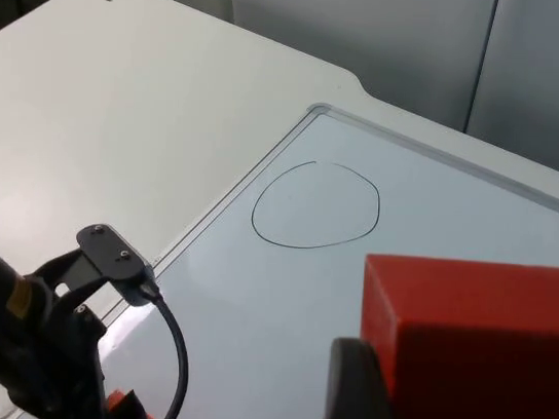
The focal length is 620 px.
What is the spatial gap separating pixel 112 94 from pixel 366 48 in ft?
1.12

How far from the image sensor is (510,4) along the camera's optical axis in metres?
0.68

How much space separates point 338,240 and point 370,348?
1.700 feet

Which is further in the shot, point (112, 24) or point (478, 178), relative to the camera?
point (112, 24)

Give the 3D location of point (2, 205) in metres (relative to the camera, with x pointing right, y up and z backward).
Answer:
(-0.304, 0.004, -0.685)

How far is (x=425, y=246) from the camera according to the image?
62.1 cm

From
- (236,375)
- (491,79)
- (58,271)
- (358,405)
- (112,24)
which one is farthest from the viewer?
(112,24)

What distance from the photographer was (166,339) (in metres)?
0.56

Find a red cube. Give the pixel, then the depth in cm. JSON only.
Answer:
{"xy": [486, 346], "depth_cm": 9.1}

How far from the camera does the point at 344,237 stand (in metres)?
0.63

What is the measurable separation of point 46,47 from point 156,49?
15.8 centimetres

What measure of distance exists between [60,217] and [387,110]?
401 millimetres

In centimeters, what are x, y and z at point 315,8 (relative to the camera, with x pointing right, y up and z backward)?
(4.9, 27.3, -86.0)

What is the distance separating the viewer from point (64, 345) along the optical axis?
0.38 metres

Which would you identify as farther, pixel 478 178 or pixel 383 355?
pixel 478 178

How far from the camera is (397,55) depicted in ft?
2.69

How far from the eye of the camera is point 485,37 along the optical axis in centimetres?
72.0

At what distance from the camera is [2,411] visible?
52.6 cm
